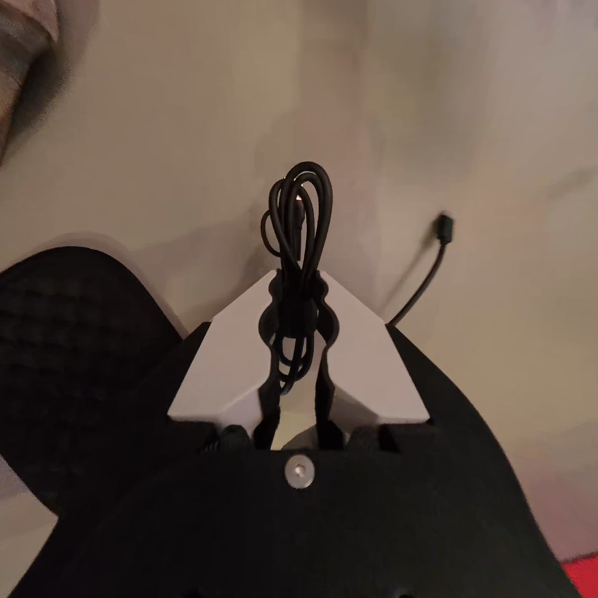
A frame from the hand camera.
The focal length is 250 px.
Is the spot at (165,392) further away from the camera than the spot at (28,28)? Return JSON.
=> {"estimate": false}
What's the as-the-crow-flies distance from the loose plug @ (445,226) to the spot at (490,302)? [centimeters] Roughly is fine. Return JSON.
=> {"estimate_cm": 8}
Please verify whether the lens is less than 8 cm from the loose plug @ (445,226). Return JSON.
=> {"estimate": false}
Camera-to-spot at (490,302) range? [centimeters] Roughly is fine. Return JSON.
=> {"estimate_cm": 21}
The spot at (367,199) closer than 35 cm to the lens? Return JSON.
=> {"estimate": true}
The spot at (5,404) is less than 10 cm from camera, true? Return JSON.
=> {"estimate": false}
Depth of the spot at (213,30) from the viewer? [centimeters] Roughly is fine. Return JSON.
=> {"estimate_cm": 18}
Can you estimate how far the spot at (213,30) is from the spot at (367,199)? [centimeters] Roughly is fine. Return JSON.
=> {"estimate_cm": 17}
